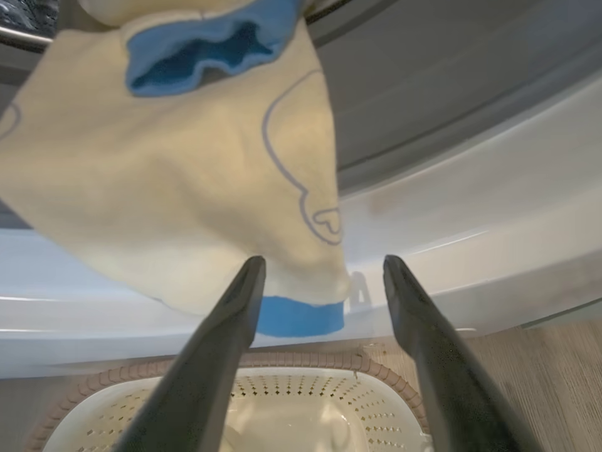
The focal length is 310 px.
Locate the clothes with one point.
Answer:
(163,188)

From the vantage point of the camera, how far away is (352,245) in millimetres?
131

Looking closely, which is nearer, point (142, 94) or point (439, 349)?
point (439, 349)

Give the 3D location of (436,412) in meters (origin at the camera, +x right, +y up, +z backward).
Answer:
(0.027, -0.037, -0.060)

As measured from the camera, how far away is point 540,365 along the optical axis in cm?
37.1

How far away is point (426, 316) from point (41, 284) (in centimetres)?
16.3

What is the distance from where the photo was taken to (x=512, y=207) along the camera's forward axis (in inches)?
4.14

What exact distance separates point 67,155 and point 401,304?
0.097 meters

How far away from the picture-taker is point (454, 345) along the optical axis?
63 millimetres

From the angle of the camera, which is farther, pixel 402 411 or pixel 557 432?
pixel 557 432

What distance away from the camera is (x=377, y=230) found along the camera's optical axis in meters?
0.120

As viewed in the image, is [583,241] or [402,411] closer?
[583,241]

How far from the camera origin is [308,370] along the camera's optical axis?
24.5 centimetres

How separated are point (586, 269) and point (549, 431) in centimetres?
34.9

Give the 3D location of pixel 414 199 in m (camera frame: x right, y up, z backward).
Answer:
(0.039, 0.009, -0.102)

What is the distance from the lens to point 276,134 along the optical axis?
8.1cm

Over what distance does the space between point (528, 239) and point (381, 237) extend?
5.8cm

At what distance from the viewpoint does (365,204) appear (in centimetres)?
10.4
